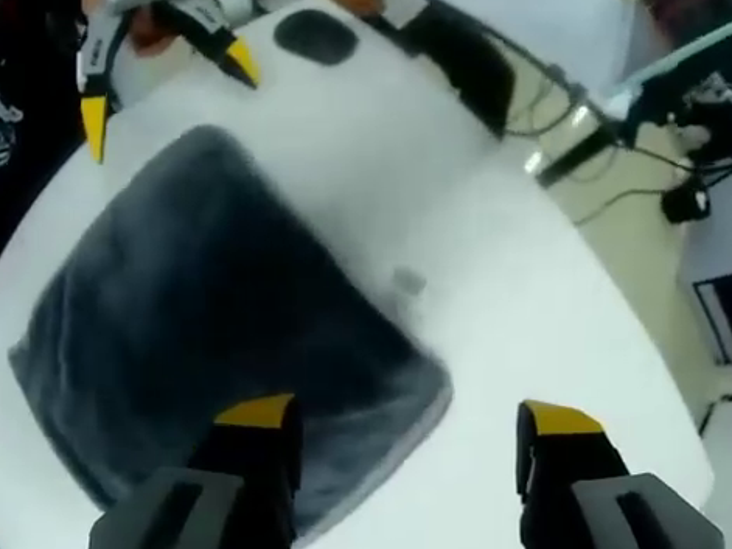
In the comparison between point 613,62 and point 566,251, the closer to the camera is point 613,62.
In the comparison between point 589,50 and point 533,224, the closer to the camera is point 589,50.
Point 187,64 appears at a camera distance of 280 millimetres.
The vector from point 613,62 to point 566,251 has a length of 203 millimetres.
From where the picture was taken, point 173,86 is about 274 millimetres away.
The image puts point 549,313 at a depth of 291 millimetres.
